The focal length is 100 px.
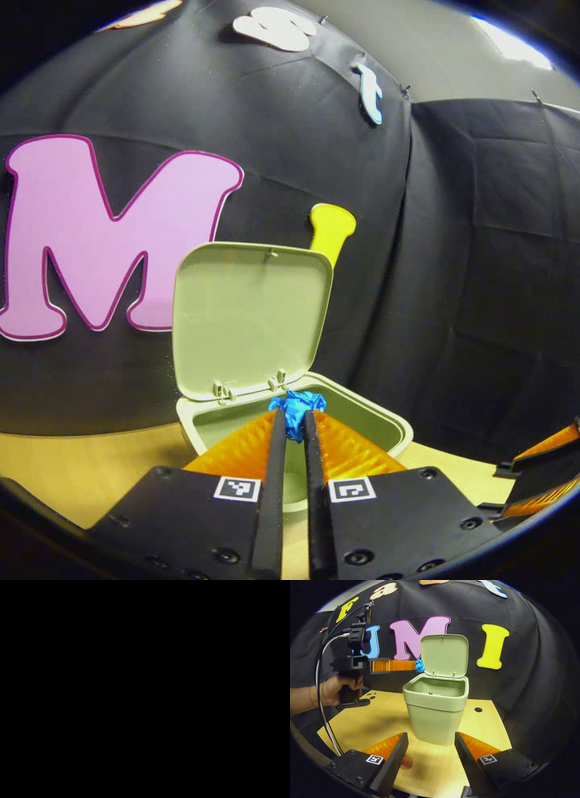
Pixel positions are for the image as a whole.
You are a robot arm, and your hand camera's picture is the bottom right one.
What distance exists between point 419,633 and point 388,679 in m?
0.446

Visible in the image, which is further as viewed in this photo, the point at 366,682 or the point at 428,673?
the point at 366,682

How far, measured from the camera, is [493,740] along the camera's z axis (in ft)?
1.266

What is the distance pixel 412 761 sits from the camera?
31.1 cm

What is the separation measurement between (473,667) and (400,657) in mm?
440

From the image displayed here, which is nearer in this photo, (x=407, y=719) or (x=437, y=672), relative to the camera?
(x=437, y=672)

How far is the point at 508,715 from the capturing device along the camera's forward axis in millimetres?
684

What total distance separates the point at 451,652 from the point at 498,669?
349 millimetres

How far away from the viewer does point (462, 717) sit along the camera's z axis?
1.862 feet

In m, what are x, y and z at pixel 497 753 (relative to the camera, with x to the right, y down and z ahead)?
(0.061, 0.070, 0.065)

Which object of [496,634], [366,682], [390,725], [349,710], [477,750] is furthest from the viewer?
[366,682]

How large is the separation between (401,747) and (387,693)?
0.816m

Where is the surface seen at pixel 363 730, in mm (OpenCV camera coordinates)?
(-415, 274, 442)

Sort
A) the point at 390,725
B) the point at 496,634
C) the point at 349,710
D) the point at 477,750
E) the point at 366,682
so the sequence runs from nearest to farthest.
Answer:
the point at 477,750 → the point at 496,634 → the point at 390,725 → the point at 349,710 → the point at 366,682

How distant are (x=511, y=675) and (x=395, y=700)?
0.842 metres

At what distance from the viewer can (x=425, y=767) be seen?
282 mm

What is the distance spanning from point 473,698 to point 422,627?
634 mm

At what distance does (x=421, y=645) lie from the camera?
38.2cm

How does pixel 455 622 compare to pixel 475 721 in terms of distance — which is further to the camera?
pixel 475 721

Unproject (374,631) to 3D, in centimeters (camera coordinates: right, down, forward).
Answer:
(-37.2, -41.9, 46.4)

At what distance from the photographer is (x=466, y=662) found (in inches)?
14.83

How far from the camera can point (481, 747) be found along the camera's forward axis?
0.091m

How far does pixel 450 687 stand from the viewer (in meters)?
0.458
